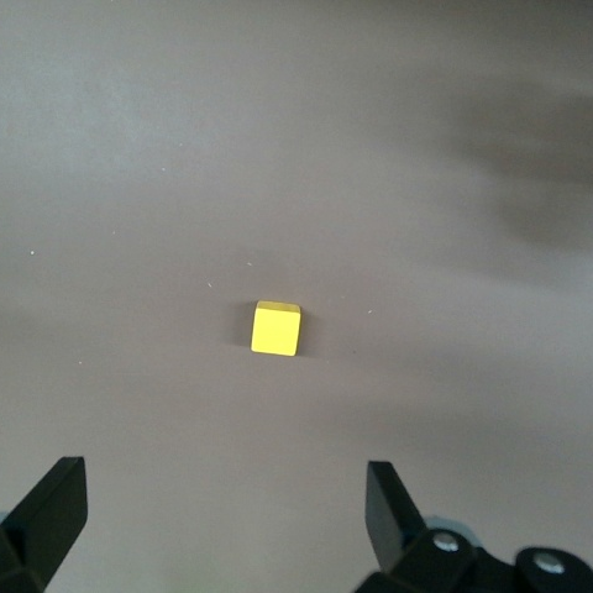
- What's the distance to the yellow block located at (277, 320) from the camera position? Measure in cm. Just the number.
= 53
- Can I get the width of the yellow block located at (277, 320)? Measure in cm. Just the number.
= 5
